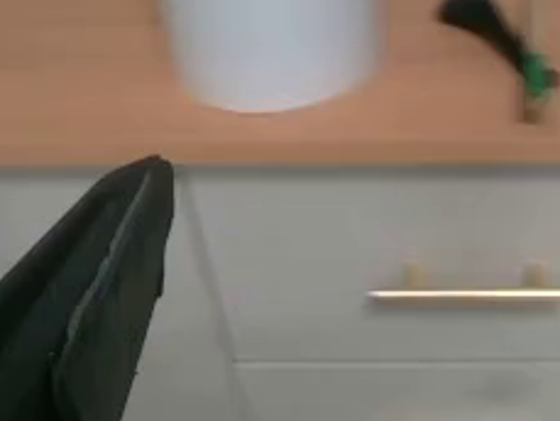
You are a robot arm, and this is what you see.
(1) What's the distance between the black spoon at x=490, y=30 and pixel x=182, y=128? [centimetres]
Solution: 22.3 centimetres.
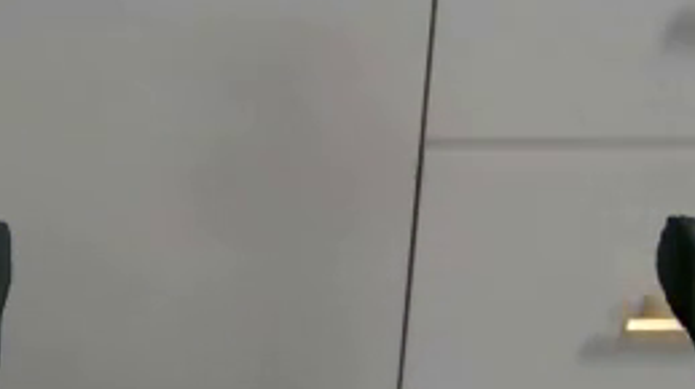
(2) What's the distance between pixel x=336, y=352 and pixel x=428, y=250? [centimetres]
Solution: 9.9 centimetres.
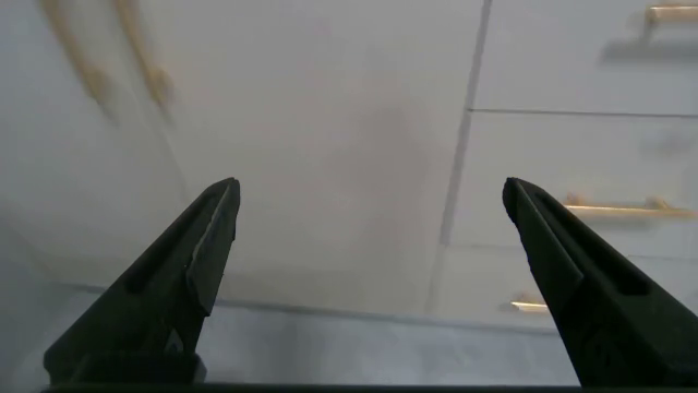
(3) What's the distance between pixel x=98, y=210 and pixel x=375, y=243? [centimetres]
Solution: 47.1 centimetres.
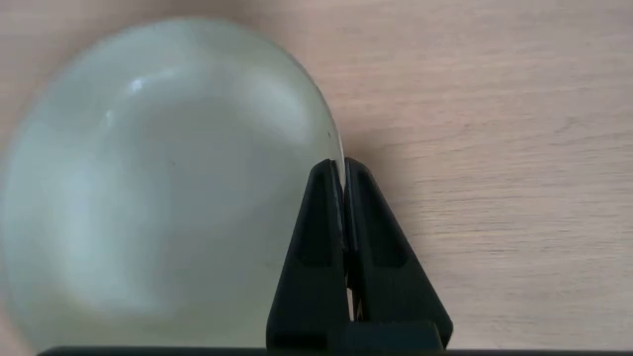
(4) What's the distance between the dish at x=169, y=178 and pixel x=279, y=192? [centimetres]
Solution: 6.0 centimetres.
